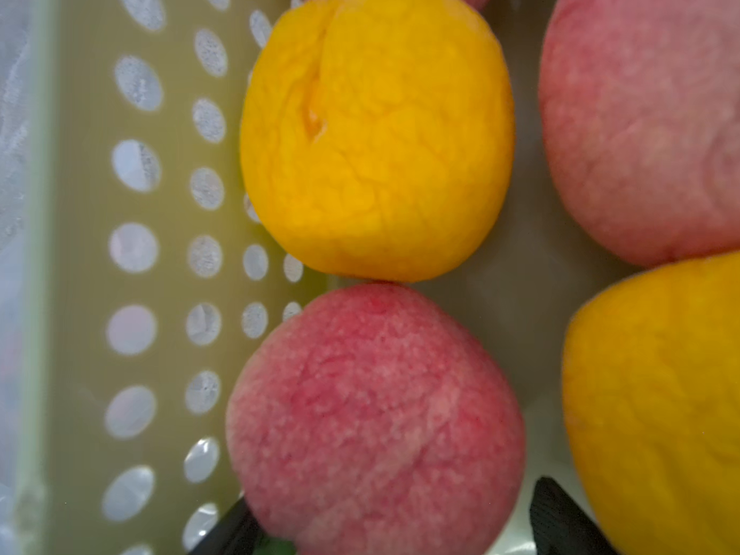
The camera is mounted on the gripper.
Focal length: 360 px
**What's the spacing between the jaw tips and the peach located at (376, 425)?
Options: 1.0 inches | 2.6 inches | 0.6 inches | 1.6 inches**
1.6 inches

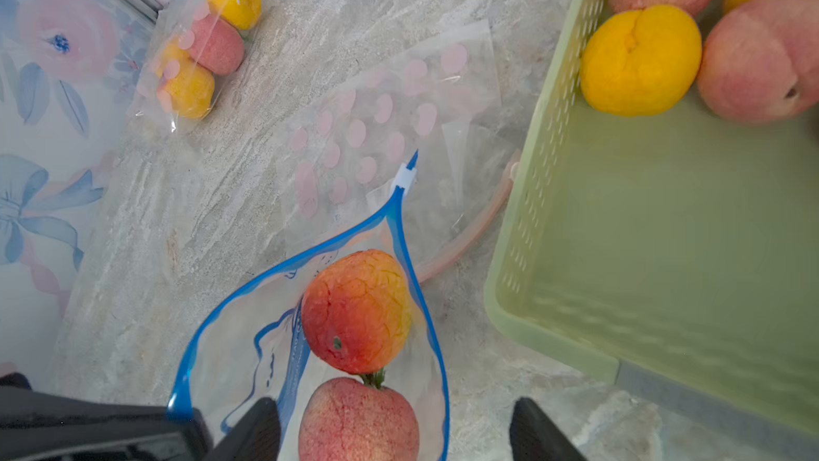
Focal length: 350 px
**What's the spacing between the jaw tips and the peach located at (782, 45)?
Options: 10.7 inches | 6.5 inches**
10.7 inches

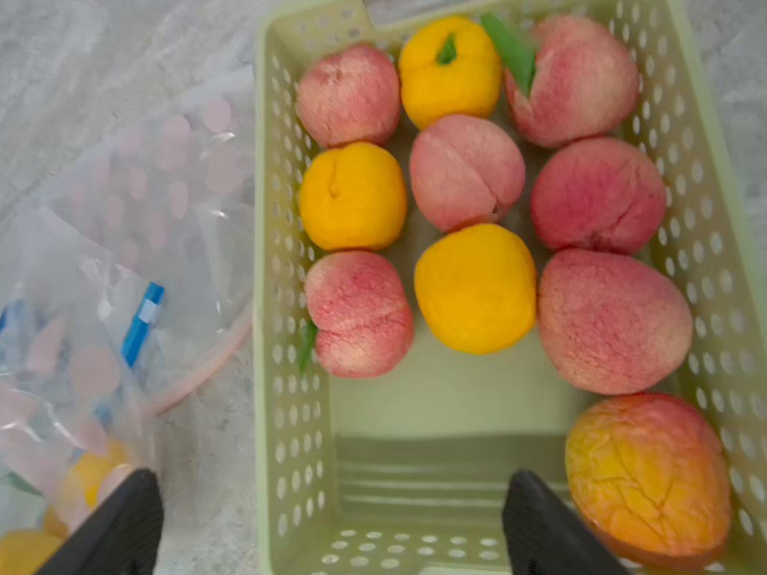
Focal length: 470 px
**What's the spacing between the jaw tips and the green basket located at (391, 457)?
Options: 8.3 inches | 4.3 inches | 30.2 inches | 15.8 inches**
8.3 inches

